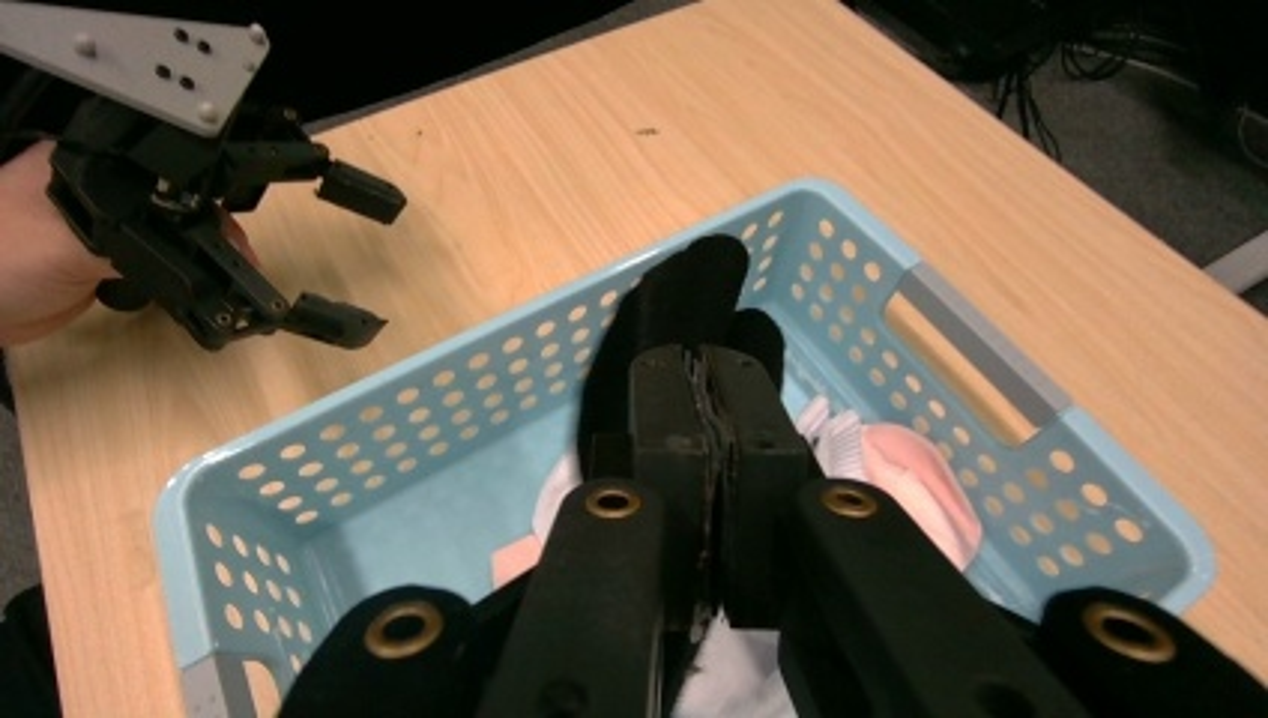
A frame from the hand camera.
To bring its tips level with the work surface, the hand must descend 193 mm.
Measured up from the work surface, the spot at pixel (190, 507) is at 80 mm.
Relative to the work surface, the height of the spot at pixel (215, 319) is 78 mm.
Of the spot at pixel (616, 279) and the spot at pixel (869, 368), the spot at pixel (869, 368) is lower.
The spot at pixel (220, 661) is 79 mm above the work surface.
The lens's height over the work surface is 292 mm.
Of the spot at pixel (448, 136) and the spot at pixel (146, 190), the spot at pixel (448, 136) is lower.
